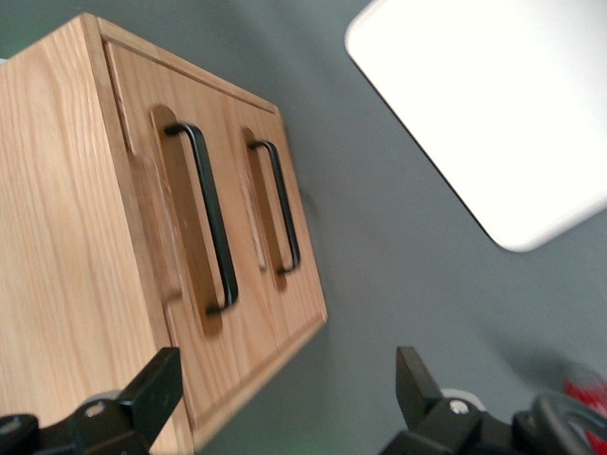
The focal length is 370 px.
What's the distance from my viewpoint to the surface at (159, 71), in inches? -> Around 12.1 inches
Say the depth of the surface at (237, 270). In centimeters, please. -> Around 36.0 centimeters
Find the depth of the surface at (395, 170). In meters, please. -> Around 0.511 meters
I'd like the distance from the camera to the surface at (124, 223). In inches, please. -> Around 10.1 inches
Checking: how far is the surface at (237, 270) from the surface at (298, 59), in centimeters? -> Around 35.3 centimeters
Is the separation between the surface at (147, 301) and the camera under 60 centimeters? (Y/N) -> Y
